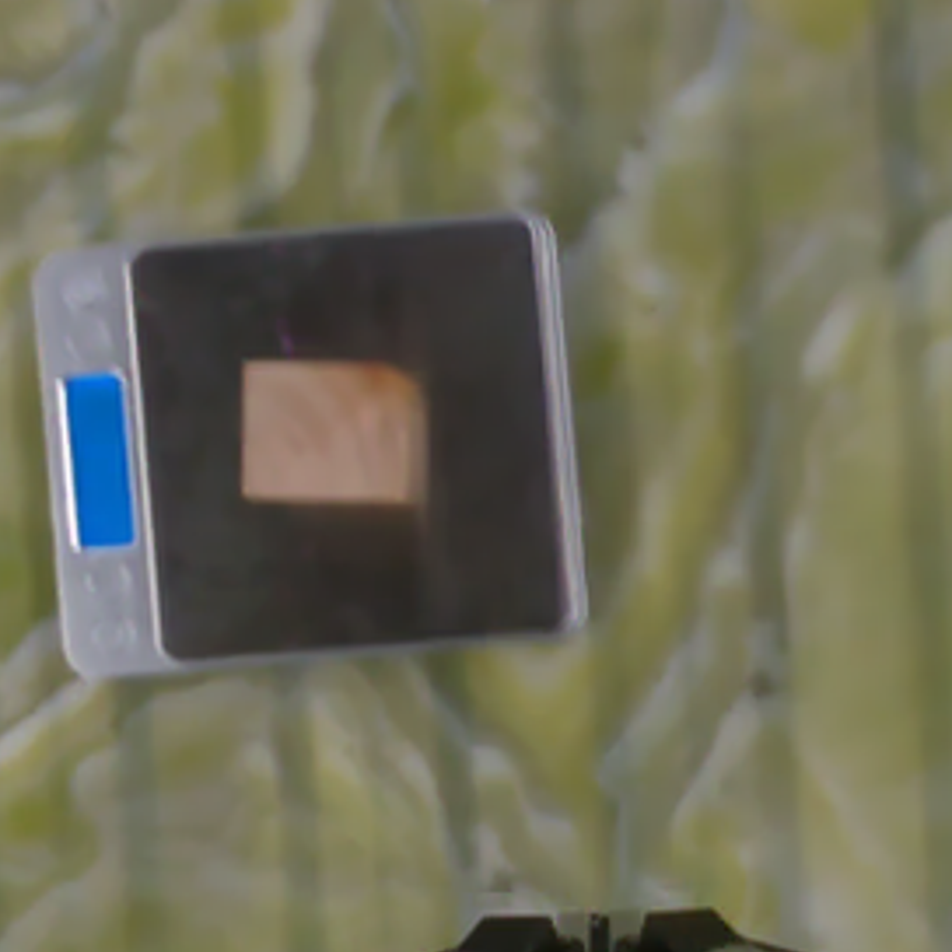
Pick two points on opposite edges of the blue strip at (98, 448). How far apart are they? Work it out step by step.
Physical size ≈ 4.2 cm
Edge pixels: (92, 374), (107, 549)
Size in the image = √((107 − 92)² + (549 − 374)²) = 176 px
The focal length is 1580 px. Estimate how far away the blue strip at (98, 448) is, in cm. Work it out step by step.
Depth = focal length × physical size ÷ size in the image = 1580 × 4.2 ÷ 176 = 37.7 cm
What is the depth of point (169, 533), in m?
0.381
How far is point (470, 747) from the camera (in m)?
0.394
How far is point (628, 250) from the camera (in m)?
0.390
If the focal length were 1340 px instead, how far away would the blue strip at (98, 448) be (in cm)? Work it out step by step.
Depth = focal length × physical size ÷ size in the image = 1340 × 4.2 ÷ 176 = 32.0 cm
